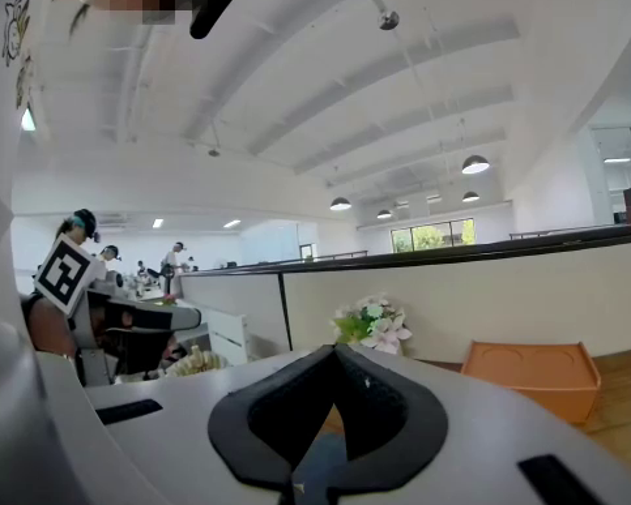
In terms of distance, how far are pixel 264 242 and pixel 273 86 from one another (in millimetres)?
3661

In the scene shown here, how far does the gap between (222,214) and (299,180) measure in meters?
2.191

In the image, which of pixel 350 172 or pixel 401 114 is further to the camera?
pixel 350 172

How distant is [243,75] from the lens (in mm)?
2129

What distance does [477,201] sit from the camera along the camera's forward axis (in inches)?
161.51

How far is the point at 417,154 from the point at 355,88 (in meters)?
2.491

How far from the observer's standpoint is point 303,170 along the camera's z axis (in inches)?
193.60

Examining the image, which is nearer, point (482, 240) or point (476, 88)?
point (476, 88)

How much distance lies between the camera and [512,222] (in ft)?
11.219

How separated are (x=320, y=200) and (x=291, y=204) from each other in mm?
878

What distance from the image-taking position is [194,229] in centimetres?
473.0

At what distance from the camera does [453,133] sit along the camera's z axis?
3.277m

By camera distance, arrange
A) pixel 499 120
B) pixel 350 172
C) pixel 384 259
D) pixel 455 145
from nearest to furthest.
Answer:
pixel 384 259, pixel 499 120, pixel 455 145, pixel 350 172

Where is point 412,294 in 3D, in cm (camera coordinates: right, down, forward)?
(24.0, 10.6, 45.2)

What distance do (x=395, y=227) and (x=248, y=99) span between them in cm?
468.3

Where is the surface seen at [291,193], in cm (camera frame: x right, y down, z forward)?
(-63.5, -155.4, 508.7)

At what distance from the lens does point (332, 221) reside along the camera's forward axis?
18.383 feet

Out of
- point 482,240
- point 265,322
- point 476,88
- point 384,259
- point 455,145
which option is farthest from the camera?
point 482,240

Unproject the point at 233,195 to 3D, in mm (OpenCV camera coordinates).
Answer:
(-1935, -1328, 4367)

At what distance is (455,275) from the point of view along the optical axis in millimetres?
383

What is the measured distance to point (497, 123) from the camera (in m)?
2.626

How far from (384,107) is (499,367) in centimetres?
414.5
